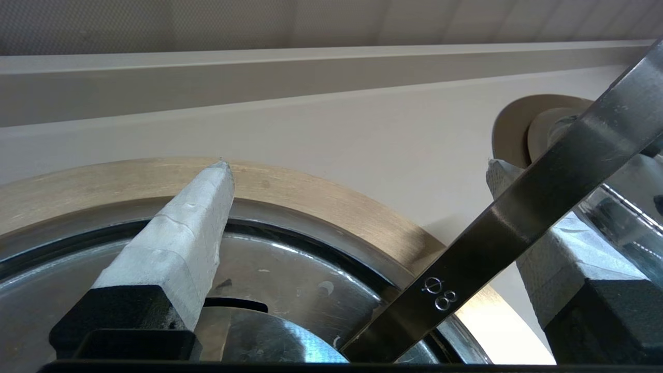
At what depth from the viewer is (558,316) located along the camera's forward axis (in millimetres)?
70

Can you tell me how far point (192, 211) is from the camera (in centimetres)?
8.0

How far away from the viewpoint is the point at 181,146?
0.602ft

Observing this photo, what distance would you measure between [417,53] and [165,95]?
0.187m

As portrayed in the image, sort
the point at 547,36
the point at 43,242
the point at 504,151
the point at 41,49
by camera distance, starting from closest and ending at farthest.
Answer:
1. the point at 43,242
2. the point at 41,49
3. the point at 504,151
4. the point at 547,36

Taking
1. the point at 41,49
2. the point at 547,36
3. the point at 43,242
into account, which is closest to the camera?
the point at 43,242

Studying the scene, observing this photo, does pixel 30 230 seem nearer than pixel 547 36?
Yes

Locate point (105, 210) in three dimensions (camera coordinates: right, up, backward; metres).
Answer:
(-0.095, -0.008, -0.141)

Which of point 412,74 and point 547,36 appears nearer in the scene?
point 412,74

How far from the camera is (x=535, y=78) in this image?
356mm

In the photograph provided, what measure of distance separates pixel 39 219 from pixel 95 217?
0.062 ft

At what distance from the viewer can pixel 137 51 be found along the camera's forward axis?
189mm

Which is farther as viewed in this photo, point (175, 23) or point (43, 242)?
point (175, 23)

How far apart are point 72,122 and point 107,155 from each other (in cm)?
3.2

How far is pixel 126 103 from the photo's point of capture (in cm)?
18.5

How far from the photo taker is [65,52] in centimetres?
17.3

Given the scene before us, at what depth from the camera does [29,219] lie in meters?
0.130

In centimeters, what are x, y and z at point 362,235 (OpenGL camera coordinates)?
(1.5, -2.2, -16.3)

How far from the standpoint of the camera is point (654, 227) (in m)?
0.222

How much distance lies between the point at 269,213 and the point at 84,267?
7.5 cm

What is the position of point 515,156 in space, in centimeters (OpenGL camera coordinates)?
(13.4, 2.5, -24.5)

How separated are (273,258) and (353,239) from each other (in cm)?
3.9

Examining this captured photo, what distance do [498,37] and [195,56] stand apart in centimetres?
28.8
